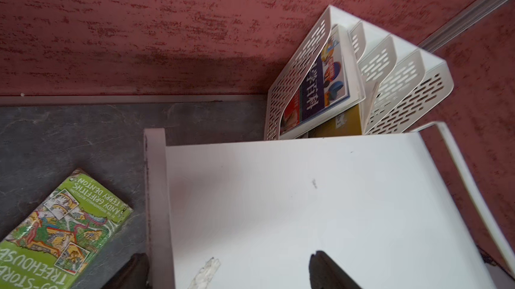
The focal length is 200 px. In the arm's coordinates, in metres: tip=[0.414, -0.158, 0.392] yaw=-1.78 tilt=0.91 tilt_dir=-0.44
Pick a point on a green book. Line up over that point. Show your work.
Green book: at (33, 265)
Going straight down, the gripper lands at: (214, 257)
Gap right in the image ≈ -0.239 m
Gap up in the image ≈ -0.025 m
Image right, in the arm's axes = (cos(yaw), sin(yaw)) = (cos(-1.78), sin(-1.78)) = (-0.208, -0.978)
Image up, in the arm's axes = (-sin(yaw), cos(yaw)) = (0.978, -0.208)
Move = gap right · image right + gap up · image up = -0.239 · (-0.208, -0.978) + (-0.025) · (0.978, -0.208) = (0.025, 0.239) m
New position = tip + move = (0.414, -0.158) + (0.025, 0.239) = (0.439, 0.081) m
Distance to move = √(0.025² + 0.239²) = 0.240 m
Lined up before the move (within 0.02 m)? 0.240 ≥ 0.02, so no
